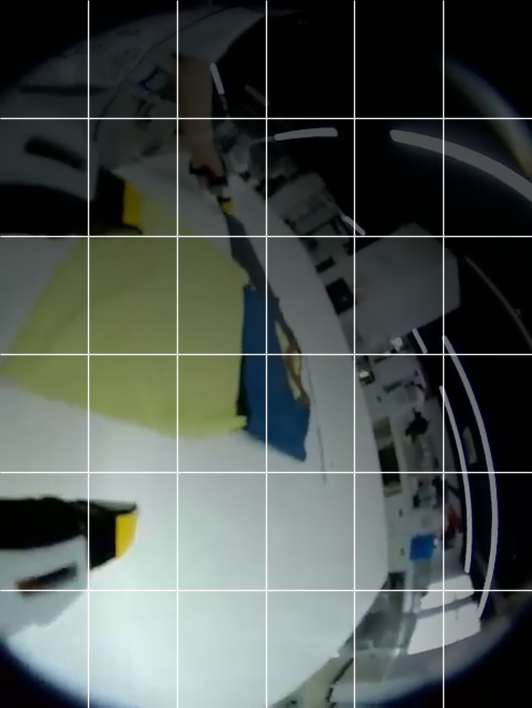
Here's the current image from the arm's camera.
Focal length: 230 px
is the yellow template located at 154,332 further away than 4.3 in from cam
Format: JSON {"estimate": true}
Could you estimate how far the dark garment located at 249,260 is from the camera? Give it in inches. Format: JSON {"estimate_in": 20.7}
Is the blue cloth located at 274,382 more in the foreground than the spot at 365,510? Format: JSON {"estimate": true}
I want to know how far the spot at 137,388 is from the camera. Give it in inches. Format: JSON {"estimate_in": 7.3}
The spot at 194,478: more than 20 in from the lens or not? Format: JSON {"estimate": false}
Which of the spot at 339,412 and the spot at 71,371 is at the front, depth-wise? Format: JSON {"estimate": "spot at 71,371"}
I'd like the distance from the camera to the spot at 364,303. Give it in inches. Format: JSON {"estimate_in": 100.3}
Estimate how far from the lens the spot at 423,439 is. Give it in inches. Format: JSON {"estimate_in": 178.9}
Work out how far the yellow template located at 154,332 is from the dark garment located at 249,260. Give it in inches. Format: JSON {"estimate_in": 15.3}
